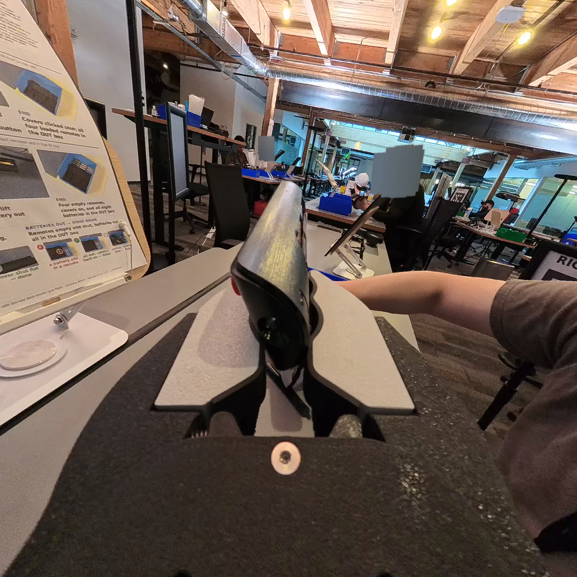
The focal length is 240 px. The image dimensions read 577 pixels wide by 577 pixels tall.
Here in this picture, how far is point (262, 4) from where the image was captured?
430.4 cm

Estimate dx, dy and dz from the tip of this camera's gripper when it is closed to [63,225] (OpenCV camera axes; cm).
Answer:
(-29.7, -7.5, 17.6)

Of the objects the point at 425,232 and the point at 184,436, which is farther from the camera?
the point at 425,232

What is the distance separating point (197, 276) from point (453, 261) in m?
5.260

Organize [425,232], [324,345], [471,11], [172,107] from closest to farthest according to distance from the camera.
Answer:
[324,345] < [172,107] < [425,232] < [471,11]

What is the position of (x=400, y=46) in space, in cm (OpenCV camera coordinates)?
(202.7, -437.7, 438.3)

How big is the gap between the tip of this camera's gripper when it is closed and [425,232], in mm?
2132

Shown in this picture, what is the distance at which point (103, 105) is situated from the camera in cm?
78.1

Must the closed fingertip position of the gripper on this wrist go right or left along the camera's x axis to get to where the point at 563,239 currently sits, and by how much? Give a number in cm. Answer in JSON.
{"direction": "right", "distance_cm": 496.1}

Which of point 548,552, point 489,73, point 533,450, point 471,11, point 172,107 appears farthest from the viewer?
point 489,73

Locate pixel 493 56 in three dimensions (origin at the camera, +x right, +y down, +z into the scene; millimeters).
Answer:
(3473, -3947, 4111)

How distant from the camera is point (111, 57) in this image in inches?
157.17

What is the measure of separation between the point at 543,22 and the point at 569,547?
5.894m

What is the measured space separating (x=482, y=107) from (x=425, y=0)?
82.77 inches

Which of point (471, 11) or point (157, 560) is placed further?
point (471, 11)

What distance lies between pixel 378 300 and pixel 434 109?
639.6cm

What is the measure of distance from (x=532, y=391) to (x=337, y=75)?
19.519 feet

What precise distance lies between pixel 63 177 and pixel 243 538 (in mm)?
447

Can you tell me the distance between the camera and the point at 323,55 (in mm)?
4678

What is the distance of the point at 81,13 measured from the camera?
346.4 cm

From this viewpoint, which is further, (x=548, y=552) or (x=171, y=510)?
(x=548, y=552)

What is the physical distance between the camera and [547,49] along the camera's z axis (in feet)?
12.242

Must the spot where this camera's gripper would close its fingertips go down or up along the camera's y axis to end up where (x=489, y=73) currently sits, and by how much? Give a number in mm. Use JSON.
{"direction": "up", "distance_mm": 3850}

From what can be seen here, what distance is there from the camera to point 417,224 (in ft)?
6.685

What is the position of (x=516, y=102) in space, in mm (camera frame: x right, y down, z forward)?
(4015, -3264, 4258)

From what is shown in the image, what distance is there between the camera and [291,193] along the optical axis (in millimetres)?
156

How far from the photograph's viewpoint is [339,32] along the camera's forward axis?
4.533 m
